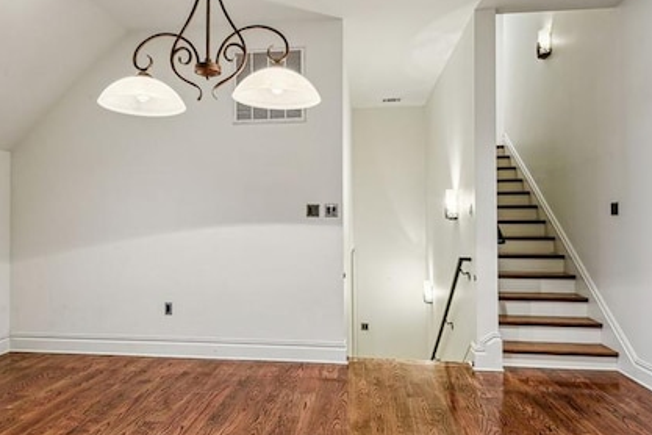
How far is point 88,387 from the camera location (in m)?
3.17

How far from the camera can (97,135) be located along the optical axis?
4.03 meters

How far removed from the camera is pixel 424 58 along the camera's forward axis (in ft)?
16.2

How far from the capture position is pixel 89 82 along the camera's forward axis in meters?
4.04

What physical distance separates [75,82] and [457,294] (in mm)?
4315

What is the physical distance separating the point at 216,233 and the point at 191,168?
640mm

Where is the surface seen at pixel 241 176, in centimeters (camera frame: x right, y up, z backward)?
(-77, 37, -395)

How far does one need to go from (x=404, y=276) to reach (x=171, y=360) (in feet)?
13.4

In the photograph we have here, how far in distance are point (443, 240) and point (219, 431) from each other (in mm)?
3672

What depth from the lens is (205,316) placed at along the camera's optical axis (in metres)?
3.95

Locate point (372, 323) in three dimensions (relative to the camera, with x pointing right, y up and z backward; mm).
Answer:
(715, -1672, -7066)

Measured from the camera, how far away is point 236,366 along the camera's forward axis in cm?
371

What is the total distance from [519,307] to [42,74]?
15.4ft

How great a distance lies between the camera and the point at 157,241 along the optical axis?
3.98 meters

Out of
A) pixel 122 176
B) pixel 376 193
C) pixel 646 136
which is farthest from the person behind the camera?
pixel 376 193

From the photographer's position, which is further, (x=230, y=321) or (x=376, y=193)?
(x=376, y=193)

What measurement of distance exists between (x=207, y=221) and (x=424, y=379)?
88.5 inches

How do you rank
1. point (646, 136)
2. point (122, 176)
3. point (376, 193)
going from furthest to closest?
point (376, 193) > point (122, 176) > point (646, 136)

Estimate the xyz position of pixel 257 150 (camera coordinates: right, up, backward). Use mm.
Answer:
(-626, 590, -3942)

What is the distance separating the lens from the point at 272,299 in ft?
12.8

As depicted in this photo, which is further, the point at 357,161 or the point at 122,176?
the point at 357,161

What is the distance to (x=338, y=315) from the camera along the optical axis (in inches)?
152
